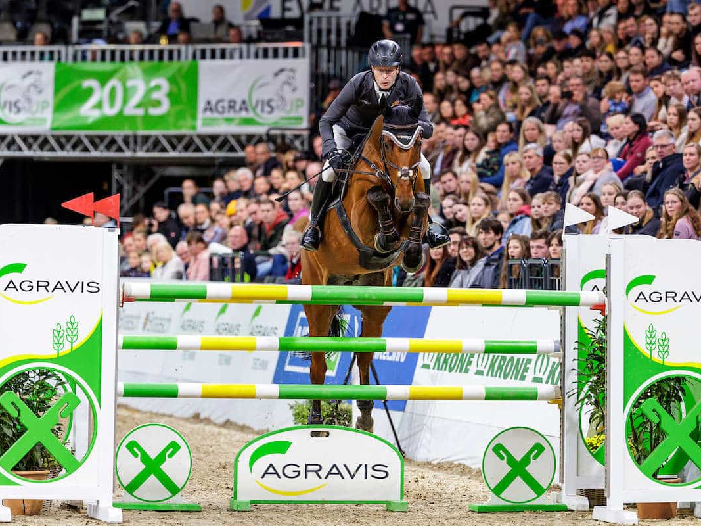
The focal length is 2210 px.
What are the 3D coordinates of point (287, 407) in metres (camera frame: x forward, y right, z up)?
(19.34, -0.55, -1.26)

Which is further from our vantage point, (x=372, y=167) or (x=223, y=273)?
(x=223, y=273)

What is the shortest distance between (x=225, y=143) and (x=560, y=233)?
19.1 meters

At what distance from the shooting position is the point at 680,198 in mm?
16241

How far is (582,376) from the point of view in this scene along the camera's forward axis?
11.3 meters

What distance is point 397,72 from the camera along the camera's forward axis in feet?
43.5

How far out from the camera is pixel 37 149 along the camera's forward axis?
34.8 m

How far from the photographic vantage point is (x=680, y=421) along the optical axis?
11130mm

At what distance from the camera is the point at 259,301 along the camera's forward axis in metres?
10.8

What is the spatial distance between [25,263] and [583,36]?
16.5 m

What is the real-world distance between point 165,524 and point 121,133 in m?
23.6

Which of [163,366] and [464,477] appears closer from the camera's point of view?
[464,477]

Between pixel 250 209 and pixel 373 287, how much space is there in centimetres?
1511

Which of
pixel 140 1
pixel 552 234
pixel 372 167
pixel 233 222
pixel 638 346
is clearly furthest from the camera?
pixel 140 1

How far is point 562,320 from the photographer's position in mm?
11652

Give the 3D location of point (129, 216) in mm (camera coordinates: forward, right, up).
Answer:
(38864, -3882, 814)

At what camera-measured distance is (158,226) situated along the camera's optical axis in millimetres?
30899

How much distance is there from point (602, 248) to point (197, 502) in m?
2.58

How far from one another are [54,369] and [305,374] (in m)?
8.77

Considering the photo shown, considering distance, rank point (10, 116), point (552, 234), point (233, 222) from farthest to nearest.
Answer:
point (10, 116) > point (233, 222) > point (552, 234)

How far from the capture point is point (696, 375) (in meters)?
10.9

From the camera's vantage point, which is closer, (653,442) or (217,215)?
(653,442)

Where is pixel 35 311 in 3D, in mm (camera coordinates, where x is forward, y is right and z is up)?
(10043, -1433, -219)
